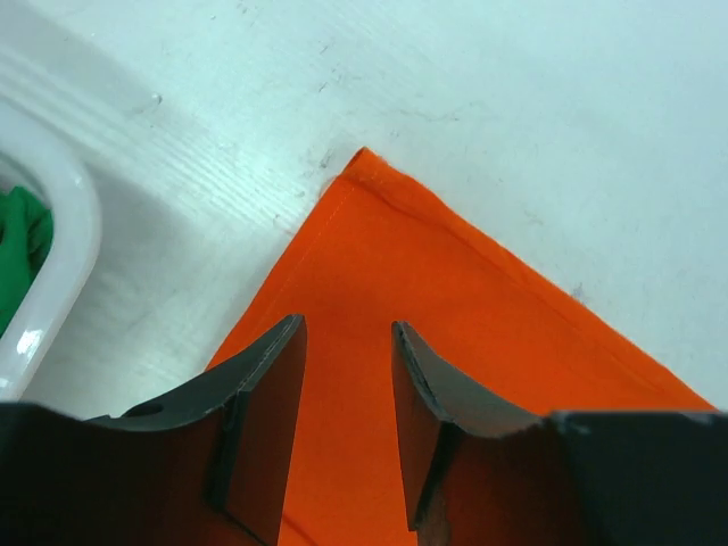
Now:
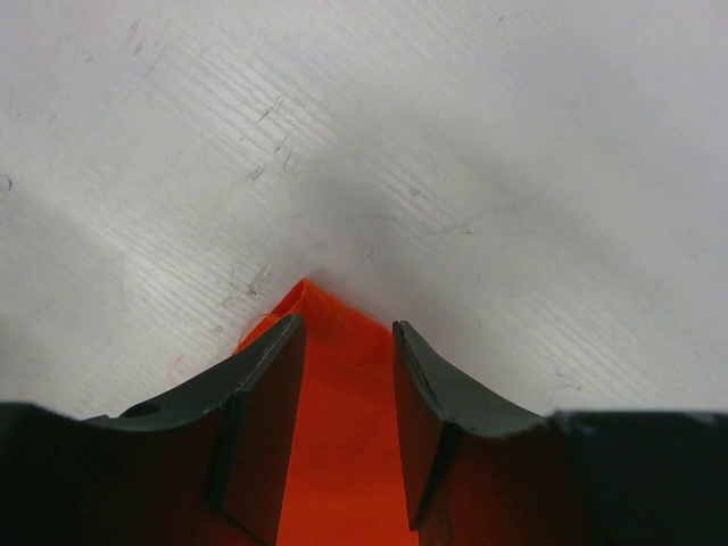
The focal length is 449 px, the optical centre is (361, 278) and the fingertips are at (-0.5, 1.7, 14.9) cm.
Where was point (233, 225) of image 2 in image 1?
[308, 121]
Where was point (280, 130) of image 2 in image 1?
[335, 57]
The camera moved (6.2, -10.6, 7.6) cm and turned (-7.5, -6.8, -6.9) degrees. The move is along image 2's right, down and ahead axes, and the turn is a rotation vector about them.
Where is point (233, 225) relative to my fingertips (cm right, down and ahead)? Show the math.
Same point in image 1: (308, 121)
Lens distortion: small
Without the rotation = (308, 121) rotated by (7.5, 6.8, 6.9) degrees = (384, 50)
Disparity in y = 50 - 225 = -175 px
Pixels from centre = 50 - 278 = -228 px
Depth = (focal length × move down - pixels from centre × move ahead) / disparity = (449 × (-10.6) - (-228) × 7.6) / (-175) = (-4759.4 - (-1732.8)) / (-175) = -3026.6 / (-175) = 17.3 cm
Right of the camera = (x - centre x) × depth / focal length = (233 - 361) × 17.3 / 449 = -4.9 cm
Down from the camera = (y - centre y) × depth / focal length = (225 - 278) × 17.3 / 449 = -2.0 cm
Offset = (right, down, depth) - fingertips = (-4.9, -2.0, 17.3) - (-0.5, 1.7, 14.9) = (-4.4, -3.7, 2.4) cm
If I closed now, would that point be between the fingertips? no
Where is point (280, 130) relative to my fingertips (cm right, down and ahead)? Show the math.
Same point in image 1: (335, 57)
Lens distortion: small
Without the rotation = (335, 57) rotated by (7.5, 6.8, 6.9) degrees = (421, -21)
Disparity in y = -21 - 130 = -151 px
Pixels from centre = -21 - 278 = -299 px
Depth = (focal length × move down - pixels from centre × move ahead) / disparity = (449 × (-10.6) - (-299) × 7.6) / (-151) = (-4759.4 - (-2272.4)) / (-151) = -2487 / (-151) = 16.5 cm
Right of the camera = (x - centre x) × depth / focal length = (280 - 361) × 16.5 / 449 = -3.0 cm
Down from the camera = (y - centre y) × depth / focal length = (130 - 278) × 16.5 / 449 = -5.4 cm
Offset = (right, down, depth) - fingertips = (-3.0, -5.4, 16.5) - (-0.5, 1.7, 14.9) = (-2.5, -7.1, 1.6) cm
If I closed now, would that point be between the fingertips? no
